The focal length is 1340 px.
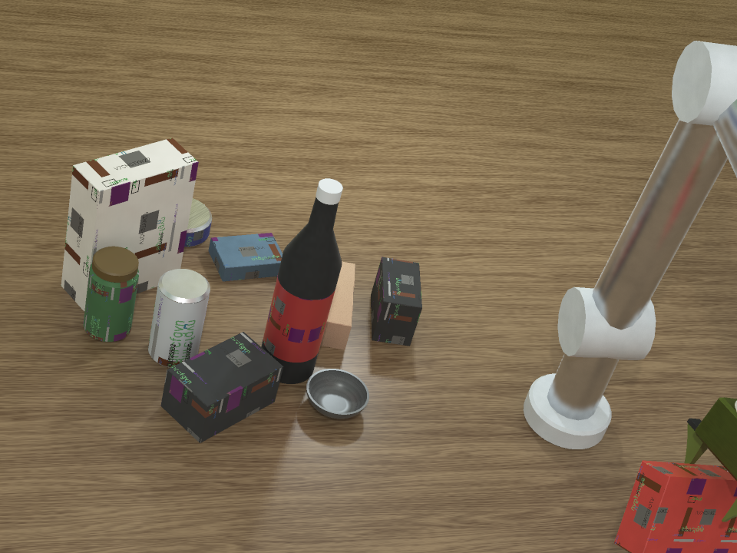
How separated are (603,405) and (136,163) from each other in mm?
706

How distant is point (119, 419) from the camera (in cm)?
166.3

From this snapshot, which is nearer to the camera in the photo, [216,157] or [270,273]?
[270,273]

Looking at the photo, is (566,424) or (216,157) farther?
(216,157)

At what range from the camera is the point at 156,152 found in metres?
1.758

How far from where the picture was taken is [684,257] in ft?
7.245

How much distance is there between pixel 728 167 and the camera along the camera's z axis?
8.085 ft

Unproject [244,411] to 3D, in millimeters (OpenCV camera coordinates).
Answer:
(-157, 171, 1698)

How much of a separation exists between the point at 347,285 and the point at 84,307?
36.5 centimetres

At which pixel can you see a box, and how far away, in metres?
(221, 386), 1.652 metres

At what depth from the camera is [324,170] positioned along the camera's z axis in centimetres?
217.4

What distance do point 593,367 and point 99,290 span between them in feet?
2.105

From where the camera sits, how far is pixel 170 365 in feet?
5.722

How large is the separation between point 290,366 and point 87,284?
0.283 meters

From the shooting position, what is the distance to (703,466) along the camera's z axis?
1.480m

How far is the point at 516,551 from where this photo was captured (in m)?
1.641

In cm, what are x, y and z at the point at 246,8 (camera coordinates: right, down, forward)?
(-22.9, -50.4, 252.3)

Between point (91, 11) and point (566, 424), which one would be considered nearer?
point (566, 424)
